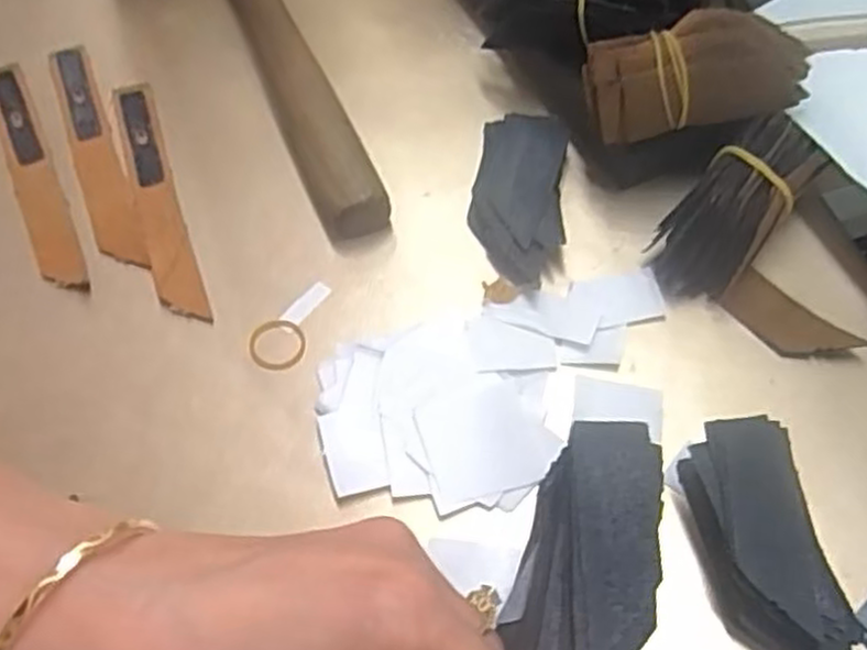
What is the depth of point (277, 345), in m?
0.302
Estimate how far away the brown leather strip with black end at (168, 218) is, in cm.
33.0
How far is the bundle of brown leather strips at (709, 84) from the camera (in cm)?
30.6
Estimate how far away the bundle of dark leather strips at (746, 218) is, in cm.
30.9
